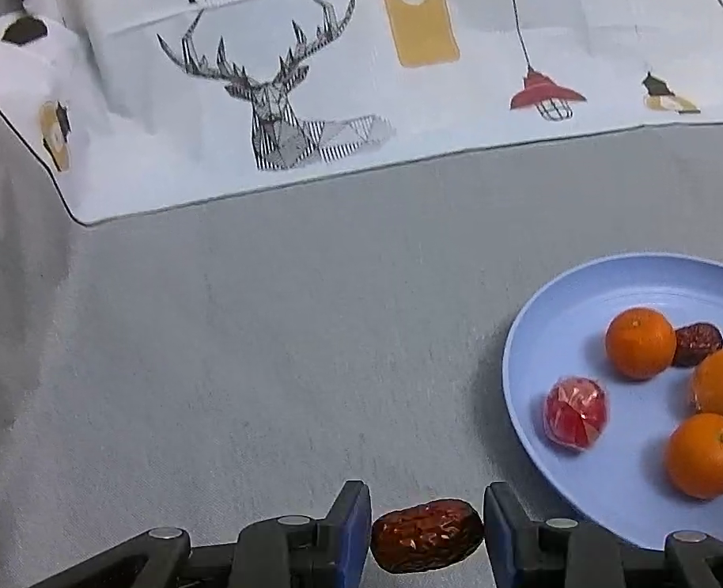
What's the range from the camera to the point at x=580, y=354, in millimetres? 289 millimetres
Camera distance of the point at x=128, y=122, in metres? 0.529 metres
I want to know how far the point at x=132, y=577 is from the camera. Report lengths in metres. 0.084 metres
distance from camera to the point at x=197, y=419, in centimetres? 29.4 centimetres
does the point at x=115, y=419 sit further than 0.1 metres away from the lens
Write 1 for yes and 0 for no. 1
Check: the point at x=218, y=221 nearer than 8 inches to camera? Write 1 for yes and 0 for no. 0
